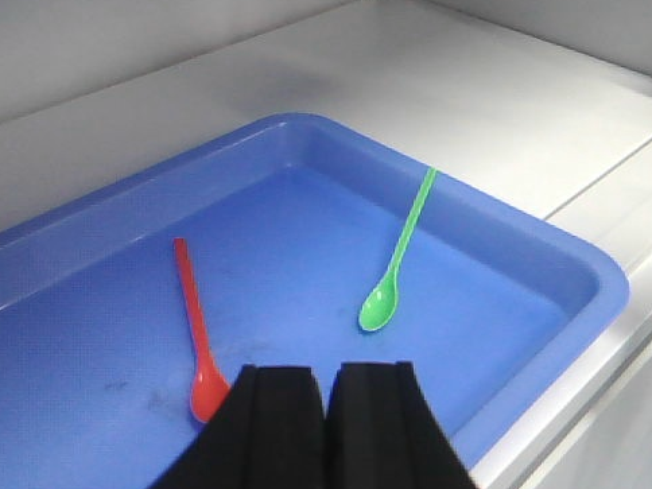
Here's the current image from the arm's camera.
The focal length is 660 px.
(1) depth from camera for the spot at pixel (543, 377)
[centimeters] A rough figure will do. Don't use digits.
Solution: twenty-seven centimetres
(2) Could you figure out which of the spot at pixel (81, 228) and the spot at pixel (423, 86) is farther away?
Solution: the spot at pixel (423, 86)
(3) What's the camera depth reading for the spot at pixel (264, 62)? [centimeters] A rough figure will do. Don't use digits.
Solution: fifty-nine centimetres
